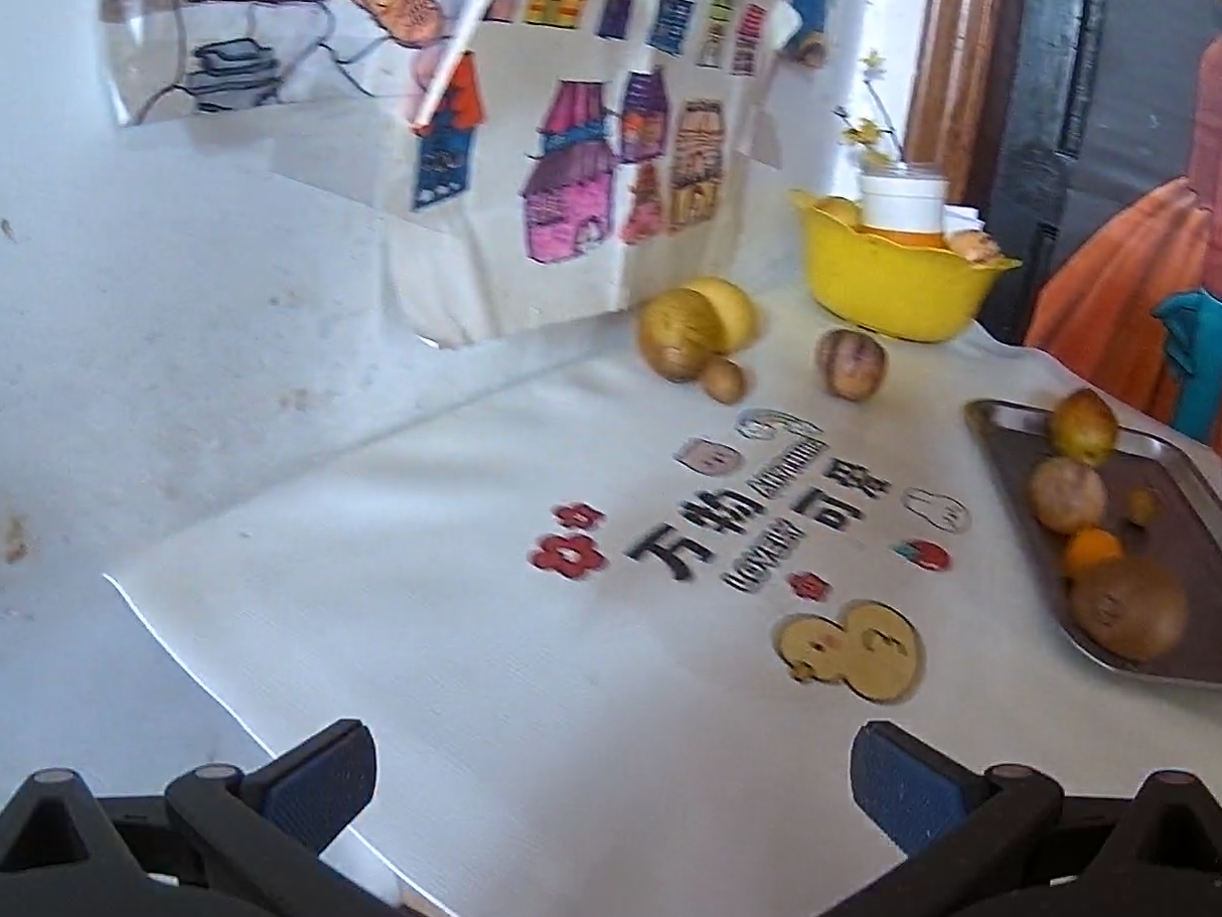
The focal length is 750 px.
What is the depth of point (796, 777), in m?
0.23
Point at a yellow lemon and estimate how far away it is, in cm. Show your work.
Position in the image: (737, 313)
Edge pixels: (708, 277), (745, 345)
Size in pixels = √((745 − 708)² + (345 − 277)²) = 77 px
True size ≈ 5.6 cm
Distance = focal length × true size ÷ size in pixels = 750 × 5.6 ÷ 77 = 54.5 cm
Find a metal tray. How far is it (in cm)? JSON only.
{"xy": [1196, 536], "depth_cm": 39.4}
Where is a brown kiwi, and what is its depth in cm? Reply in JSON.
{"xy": [1128, 604], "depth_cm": 27.2}
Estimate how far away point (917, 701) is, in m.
0.27
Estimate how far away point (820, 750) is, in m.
0.24
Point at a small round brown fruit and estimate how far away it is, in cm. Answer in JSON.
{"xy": [849, 358], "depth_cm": 47.0}
